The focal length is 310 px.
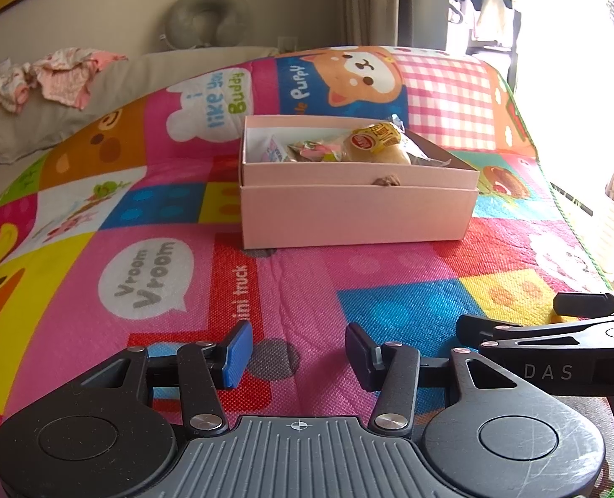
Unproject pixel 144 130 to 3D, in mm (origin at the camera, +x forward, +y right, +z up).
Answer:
(389, -233, 172)

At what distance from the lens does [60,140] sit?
0.854 metres

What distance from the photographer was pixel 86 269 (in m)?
0.194

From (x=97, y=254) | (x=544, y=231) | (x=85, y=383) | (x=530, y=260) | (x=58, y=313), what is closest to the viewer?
(x=85, y=383)

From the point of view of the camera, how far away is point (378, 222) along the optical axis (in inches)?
9.47

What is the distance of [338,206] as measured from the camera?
22.7cm

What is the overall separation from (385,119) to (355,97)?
2.17 inches

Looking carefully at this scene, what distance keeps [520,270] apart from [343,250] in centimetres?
16.9

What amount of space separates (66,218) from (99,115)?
808 millimetres

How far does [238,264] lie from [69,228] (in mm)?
211

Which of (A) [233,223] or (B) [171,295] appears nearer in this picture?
(B) [171,295]

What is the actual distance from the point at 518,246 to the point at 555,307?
98mm

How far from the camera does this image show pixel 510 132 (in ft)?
1.632

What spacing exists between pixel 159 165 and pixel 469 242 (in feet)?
1.307

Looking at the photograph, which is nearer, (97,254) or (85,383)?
(85,383)

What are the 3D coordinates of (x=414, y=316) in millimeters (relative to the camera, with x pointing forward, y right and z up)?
(189, 68, -43)

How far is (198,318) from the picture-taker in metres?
0.172

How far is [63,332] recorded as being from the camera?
0.143m

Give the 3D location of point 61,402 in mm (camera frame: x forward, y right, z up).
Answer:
(53, -61, -38)

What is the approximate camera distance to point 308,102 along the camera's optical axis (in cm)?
42.1

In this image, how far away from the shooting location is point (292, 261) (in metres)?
0.228

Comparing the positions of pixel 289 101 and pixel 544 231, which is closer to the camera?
pixel 544 231

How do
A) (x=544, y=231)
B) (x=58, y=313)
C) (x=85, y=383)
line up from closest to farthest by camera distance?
(x=85, y=383) → (x=58, y=313) → (x=544, y=231)
